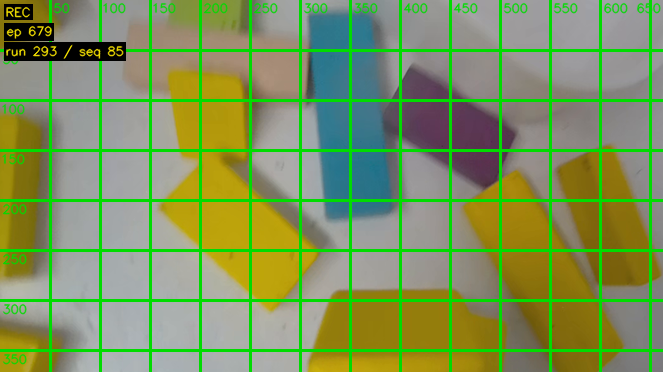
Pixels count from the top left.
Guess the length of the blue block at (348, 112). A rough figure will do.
9 centimeters
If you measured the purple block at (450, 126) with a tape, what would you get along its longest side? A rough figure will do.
6 centimeters
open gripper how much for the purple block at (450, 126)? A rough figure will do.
3 centimeters
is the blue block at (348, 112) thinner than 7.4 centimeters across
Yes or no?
yes
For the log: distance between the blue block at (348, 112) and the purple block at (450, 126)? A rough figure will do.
5 centimeters
